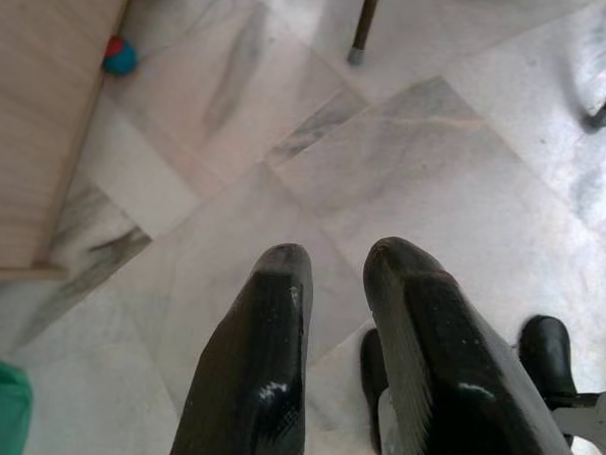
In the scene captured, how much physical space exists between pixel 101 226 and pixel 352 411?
532 mm

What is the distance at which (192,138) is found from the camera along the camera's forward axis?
29.33 inches

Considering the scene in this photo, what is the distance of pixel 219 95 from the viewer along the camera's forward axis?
0.750 m

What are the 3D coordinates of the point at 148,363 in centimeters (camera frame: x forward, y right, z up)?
(70.3, -26.1, -23.0)

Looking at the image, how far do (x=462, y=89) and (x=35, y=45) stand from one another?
63.1cm

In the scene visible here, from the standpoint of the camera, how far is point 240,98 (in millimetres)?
742

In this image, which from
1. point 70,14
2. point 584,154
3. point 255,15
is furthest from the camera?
point 255,15

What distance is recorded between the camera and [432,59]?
2.328 ft

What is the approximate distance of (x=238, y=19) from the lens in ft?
2.537

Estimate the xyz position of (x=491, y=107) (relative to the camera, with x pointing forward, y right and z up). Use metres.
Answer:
(0.690, 0.316, 0.202)

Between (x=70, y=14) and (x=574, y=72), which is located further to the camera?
(x=574, y=72)

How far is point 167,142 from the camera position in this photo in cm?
75.2

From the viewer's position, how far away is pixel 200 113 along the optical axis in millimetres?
751

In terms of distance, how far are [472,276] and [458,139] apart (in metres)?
0.229

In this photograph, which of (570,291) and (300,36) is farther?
(300,36)

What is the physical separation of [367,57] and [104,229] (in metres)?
0.553

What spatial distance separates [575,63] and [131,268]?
0.839m

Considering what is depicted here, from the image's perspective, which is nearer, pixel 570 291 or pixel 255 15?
pixel 570 291

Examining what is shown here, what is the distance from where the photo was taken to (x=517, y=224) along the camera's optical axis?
662 mm

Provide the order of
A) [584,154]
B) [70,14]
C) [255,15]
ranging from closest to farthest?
[70,14] < [584,154] < [255,15]

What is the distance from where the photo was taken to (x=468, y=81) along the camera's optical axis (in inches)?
27.51

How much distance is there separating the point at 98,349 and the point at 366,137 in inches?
23.06

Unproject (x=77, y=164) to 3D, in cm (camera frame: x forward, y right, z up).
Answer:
(76.8, -41.6, 11.6)
